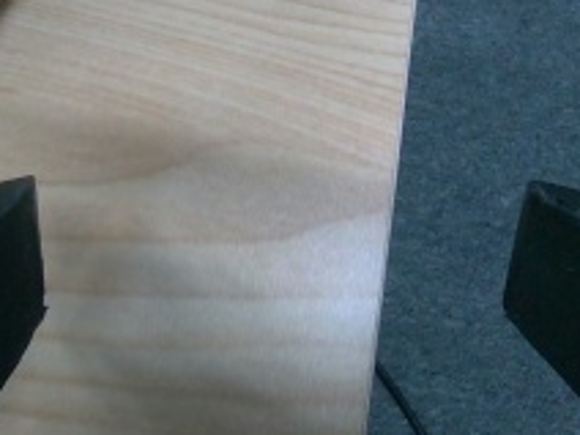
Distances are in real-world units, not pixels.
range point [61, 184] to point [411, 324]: 70 cm
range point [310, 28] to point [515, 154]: 83 cm
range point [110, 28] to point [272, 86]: 4 cm
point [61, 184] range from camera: 12 cm
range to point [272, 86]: 14 cm
